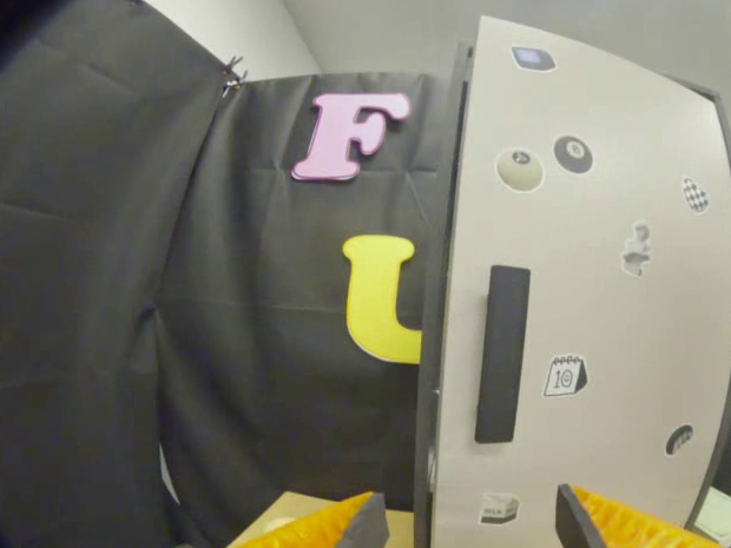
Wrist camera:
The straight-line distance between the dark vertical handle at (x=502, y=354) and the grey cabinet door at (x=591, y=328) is 11 centimetres.
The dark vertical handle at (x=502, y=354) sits 33 centimetres from the camera.
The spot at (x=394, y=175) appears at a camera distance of 93 centimetres.
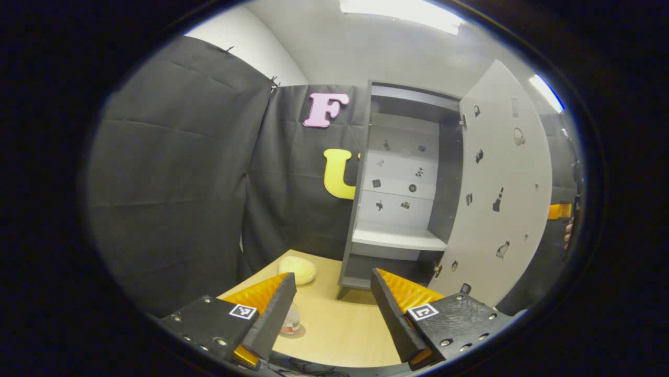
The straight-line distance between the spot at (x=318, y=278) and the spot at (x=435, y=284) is 55 centimetres.
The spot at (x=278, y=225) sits 101 centimetres from the camera.
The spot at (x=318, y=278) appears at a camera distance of 73 centimetres.
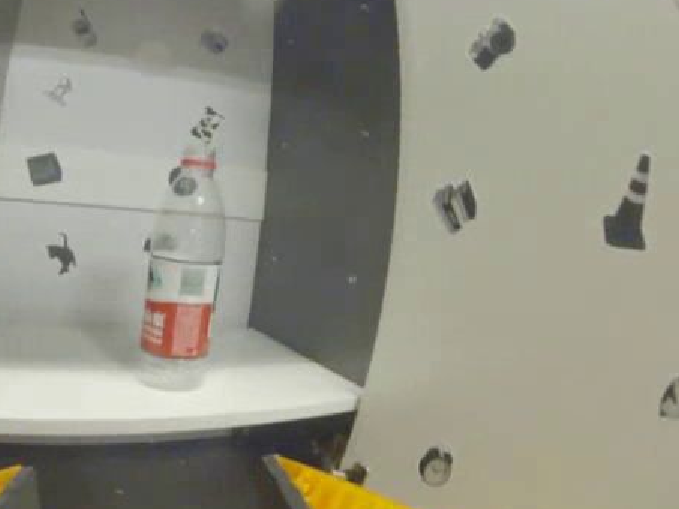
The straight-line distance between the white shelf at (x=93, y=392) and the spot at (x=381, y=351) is 26 centimetres.
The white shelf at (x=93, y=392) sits 34 centimetres from the camera.
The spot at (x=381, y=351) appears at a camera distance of 44 centimetres.
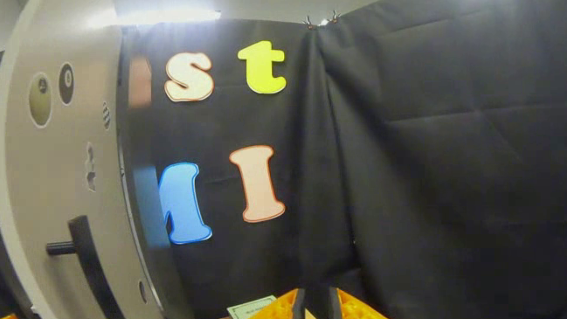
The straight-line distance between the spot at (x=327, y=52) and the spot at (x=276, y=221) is 81 centimetres.
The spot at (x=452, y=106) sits 70 centimetres from the camera.
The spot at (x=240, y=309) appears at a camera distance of 74 centimetres.
